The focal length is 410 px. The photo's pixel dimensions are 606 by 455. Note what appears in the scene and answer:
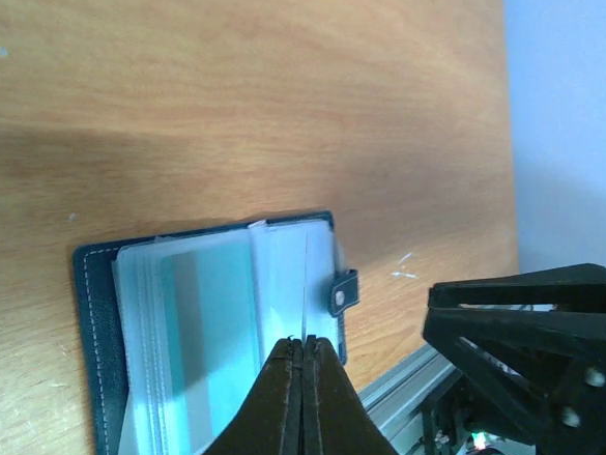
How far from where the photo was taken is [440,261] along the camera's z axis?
40.7 cm

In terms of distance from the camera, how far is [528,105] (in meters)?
0.62

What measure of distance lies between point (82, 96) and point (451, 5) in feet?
1.42

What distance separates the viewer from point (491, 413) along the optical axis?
393 millimetres

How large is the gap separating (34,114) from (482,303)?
0.20 m

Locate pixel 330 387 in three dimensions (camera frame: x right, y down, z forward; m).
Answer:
(0.005, 0.027, 0.070)

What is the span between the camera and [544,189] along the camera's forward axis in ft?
2.04

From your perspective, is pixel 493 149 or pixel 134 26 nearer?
pixel 134 26

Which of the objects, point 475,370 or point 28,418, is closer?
point 28,418

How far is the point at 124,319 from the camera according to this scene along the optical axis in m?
0.15

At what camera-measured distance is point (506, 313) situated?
17.1cm

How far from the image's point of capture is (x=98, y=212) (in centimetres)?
16.1

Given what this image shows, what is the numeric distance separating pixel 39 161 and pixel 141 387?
0.307 feet

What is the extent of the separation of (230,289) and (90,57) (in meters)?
0.11

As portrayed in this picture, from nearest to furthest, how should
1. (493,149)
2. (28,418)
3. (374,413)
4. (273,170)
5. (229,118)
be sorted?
(28,418), (229,118), (273,170), (374,413), (493,149)

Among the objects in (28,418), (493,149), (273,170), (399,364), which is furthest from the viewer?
(493,149)

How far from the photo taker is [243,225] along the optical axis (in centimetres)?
21.4

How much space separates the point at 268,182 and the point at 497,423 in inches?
13.20

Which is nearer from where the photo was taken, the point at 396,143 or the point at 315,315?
the point at 315,315

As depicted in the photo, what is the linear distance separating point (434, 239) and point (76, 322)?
0.33 meters

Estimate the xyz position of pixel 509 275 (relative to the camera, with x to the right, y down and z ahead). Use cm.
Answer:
(29.9, 6.9, 58.9)

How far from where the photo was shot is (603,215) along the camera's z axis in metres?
0.58

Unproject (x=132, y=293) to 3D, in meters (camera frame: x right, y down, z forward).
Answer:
(-0.066, 0.026, 0.157)
